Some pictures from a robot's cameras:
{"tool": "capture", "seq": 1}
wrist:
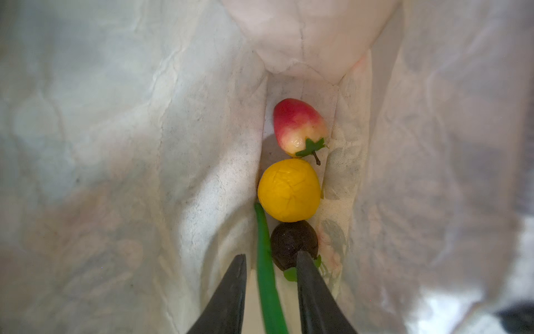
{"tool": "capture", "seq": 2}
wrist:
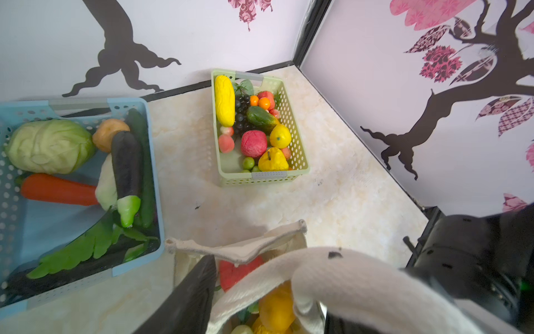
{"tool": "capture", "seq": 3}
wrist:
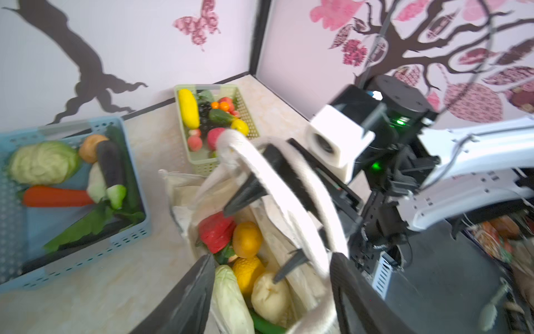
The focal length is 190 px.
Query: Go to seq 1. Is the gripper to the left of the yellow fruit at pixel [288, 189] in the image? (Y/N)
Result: Y
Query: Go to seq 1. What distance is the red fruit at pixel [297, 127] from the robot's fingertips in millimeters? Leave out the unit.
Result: 100
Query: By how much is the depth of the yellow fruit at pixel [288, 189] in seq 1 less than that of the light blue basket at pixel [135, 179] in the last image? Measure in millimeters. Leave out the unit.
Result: 246
